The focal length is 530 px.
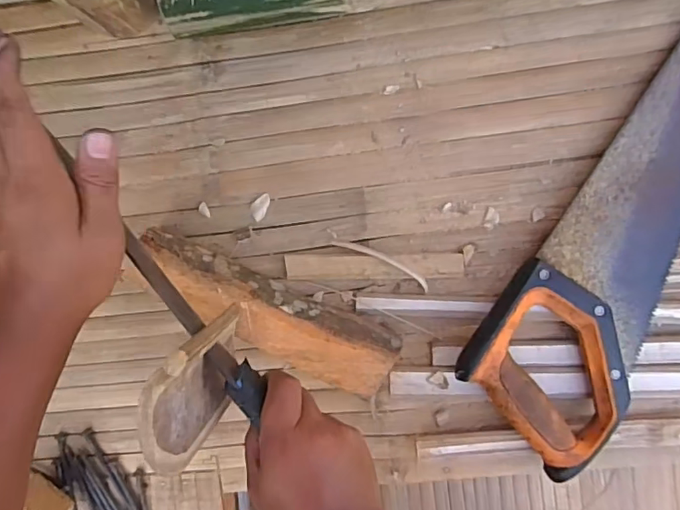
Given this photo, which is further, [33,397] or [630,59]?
[630,59]

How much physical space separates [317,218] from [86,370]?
0.874 feet

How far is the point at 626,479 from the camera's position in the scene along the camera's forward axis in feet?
3.267

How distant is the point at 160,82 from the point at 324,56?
0.157 meters

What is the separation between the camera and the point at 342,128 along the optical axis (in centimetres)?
49.0

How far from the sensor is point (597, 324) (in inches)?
18.56

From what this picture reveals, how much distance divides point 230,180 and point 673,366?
42.5 cm

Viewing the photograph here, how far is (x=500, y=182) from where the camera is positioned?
502 mm

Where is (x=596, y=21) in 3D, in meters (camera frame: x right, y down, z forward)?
(0.228, -0.210, 0.497)

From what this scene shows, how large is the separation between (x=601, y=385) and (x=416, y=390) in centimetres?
15.3

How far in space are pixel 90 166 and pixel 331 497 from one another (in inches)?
9.80

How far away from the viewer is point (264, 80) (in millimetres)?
487

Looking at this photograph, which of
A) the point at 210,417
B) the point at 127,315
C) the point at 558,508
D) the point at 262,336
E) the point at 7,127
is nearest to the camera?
the point at 7,127

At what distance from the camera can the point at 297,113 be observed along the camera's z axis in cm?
49.0

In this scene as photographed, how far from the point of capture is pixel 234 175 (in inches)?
19.24

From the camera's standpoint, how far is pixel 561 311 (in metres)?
0.473

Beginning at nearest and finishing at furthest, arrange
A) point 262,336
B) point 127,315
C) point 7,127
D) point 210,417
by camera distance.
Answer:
point 7,127, point 210,417, point 262,336, point 127,315

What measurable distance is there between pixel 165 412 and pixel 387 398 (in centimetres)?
24.9

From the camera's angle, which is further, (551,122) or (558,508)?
(558,508)

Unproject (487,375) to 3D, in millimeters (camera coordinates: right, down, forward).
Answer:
(121, 100, 459)

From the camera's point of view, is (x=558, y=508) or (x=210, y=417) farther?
(x=558, y=508)

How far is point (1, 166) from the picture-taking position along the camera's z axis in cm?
26.0

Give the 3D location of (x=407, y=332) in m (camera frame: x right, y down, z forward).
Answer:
(0.060, 0.071, 0.500)
